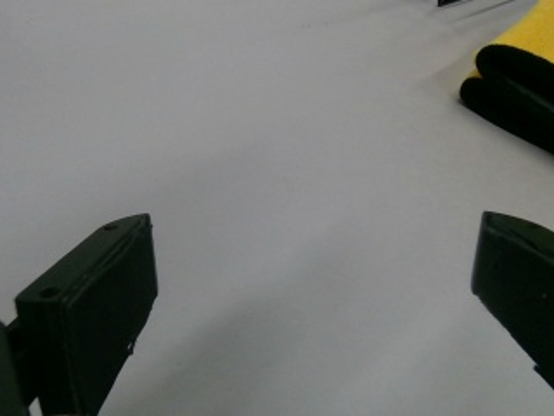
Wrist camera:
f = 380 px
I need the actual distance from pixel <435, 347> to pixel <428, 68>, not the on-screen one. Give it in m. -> 0.207
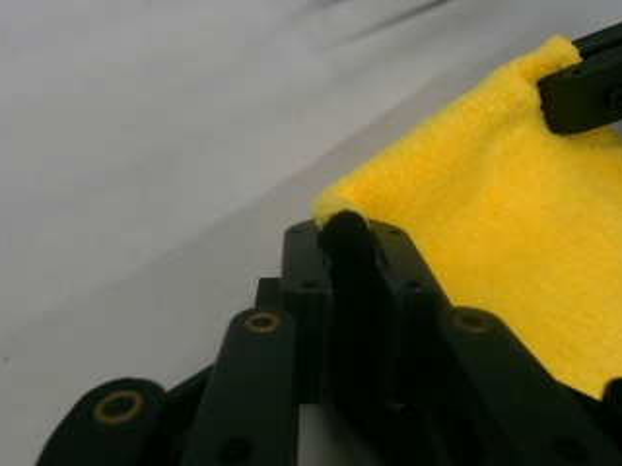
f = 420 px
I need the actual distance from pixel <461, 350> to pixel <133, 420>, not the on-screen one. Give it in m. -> 0.046
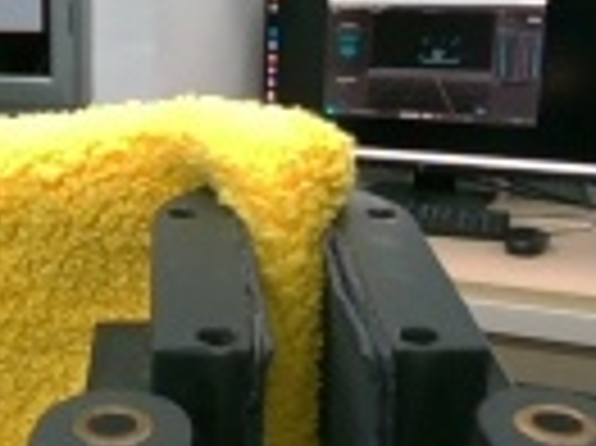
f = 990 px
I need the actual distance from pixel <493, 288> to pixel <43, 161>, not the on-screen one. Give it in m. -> 1.229
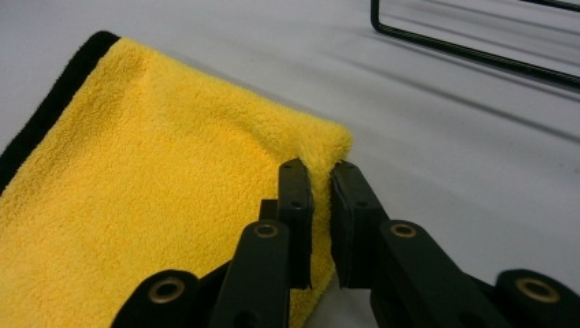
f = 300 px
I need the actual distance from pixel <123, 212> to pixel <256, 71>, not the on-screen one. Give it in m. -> 0.098
